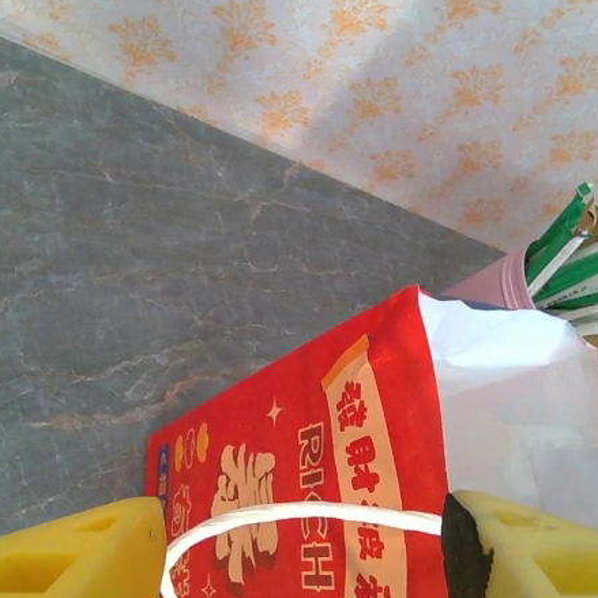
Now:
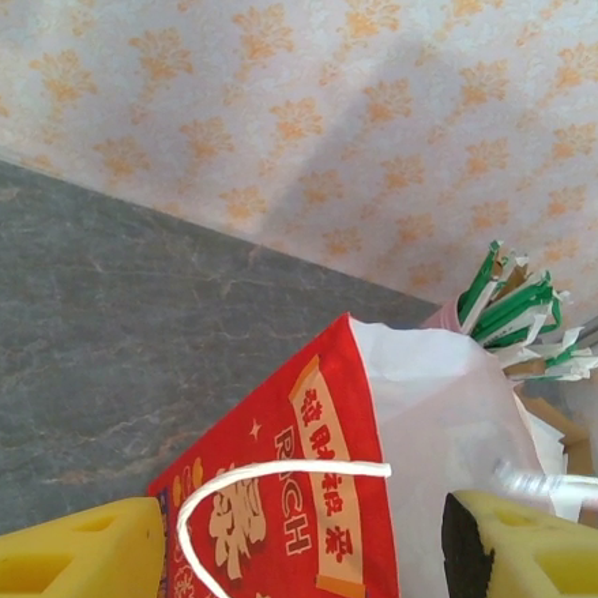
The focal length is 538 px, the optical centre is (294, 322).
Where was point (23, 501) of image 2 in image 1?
[7, 446]
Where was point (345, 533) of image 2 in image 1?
[383, 590]
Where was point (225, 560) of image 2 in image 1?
[226, 556]
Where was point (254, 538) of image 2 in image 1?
[262, 547]
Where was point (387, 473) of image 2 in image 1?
hidden
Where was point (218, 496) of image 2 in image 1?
[224, 478]
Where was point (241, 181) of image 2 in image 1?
[282, 84]
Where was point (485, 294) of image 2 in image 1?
[566, 251]
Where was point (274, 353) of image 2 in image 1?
[304, 291]
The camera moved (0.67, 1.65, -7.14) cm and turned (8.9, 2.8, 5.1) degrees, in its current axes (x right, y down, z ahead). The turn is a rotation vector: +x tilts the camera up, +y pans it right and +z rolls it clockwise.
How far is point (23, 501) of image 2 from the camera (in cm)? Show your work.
Match in image 1: (7, 446)
Lens distortion: small
With the camera's turn undone = (7, 446) rotated by (-8.9, -2.8, -5.1) degrees = (-28, 572)
Shift in y = 572 − 501 = 71 px
Pixels from centre = 572 − 322 = 250 px
Depth = (focal length × move down − pixels from centre × move ahead) ÷ shift = (538 × 1.65 − 250 × (-7.14)) ÷ 71 = (887.7 − (-1785)) ÷ 71 = 2672.7 ÷ 71 = 37.6 cm
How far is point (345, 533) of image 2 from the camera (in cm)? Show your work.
Match in image 1: (383, 590)
Lens distortion: small
With the camera's turn undone = (383, 590) rotated by (-8.9, -2.8, -5.1) degrees = (393, 692)
Shift in y = 692 − 533 = 159 px
Pixels from centre = 692 − 322 = 370 px
Depth = (focal length × move down − pixels from centre × move ahead) ÷ shift = (538 × 1.65 − 370 × (-7.14)) ÷ 159 = (887.7 − (-2641.8)) ÷ 159 = 3529.5 ÷ 159 = 22.2 cm
